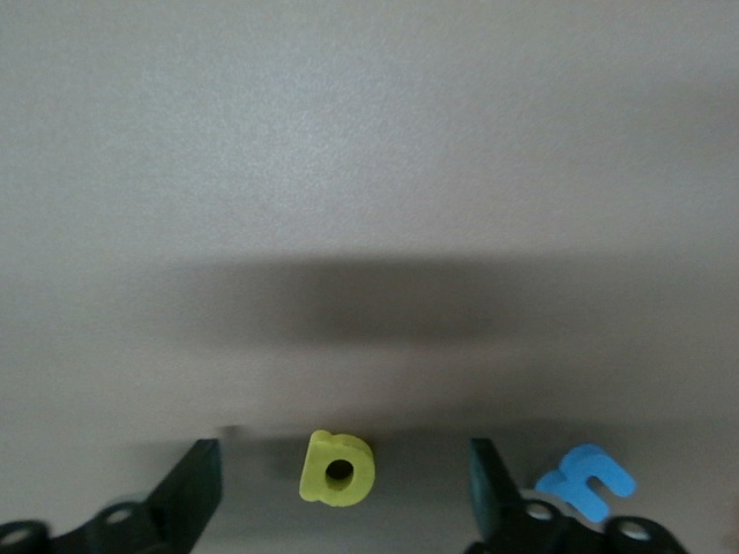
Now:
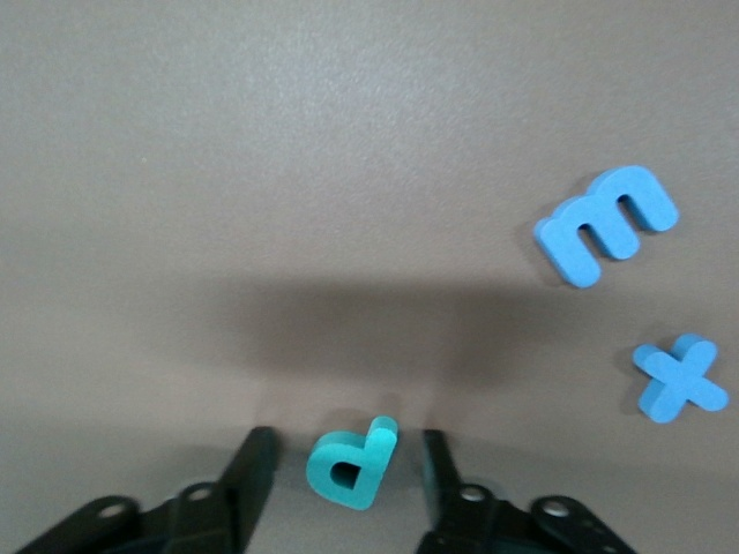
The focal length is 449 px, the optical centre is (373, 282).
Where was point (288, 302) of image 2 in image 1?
out of view
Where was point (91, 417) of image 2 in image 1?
out of view
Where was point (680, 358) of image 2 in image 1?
out of view
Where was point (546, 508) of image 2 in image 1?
on the gripper
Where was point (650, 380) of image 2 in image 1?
out of view
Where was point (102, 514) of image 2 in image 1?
on the gripper
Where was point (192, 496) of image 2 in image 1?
on the gripper
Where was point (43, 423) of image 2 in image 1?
out of view
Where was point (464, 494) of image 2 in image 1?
on the gripper
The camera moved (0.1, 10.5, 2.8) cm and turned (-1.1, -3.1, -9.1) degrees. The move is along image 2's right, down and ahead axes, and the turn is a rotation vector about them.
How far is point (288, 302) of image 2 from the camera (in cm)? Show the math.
Same point in image 1: out of view, so can't triangulate
Estimated depth ≈ 14.6 cm
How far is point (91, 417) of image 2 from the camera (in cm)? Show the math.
Same point in image 1: out of view, so can't triangulate
Estimated depth ≈ 15.5 cm
